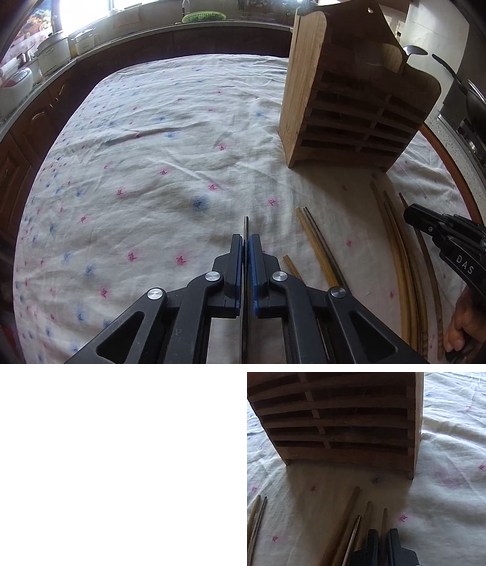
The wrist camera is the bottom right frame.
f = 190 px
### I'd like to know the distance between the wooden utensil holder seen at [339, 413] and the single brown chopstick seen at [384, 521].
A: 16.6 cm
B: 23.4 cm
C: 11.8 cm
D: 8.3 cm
D

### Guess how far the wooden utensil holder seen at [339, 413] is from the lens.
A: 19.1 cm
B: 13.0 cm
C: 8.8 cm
B

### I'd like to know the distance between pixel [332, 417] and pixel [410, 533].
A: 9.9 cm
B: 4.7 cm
A

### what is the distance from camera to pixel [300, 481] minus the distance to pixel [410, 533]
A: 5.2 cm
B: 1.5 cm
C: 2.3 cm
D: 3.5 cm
A

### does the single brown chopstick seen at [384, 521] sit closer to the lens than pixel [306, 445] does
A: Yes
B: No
A

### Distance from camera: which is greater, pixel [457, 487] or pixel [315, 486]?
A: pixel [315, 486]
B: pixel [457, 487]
A

